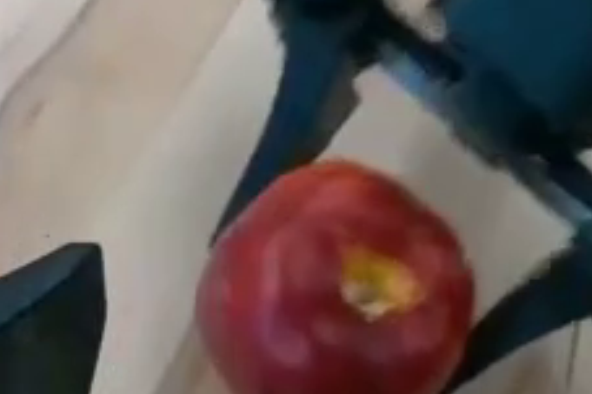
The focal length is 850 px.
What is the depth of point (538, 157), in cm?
25.2
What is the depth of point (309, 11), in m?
0.247
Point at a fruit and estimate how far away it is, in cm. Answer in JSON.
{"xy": [337, 280], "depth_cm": 22.0}
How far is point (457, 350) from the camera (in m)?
0.229
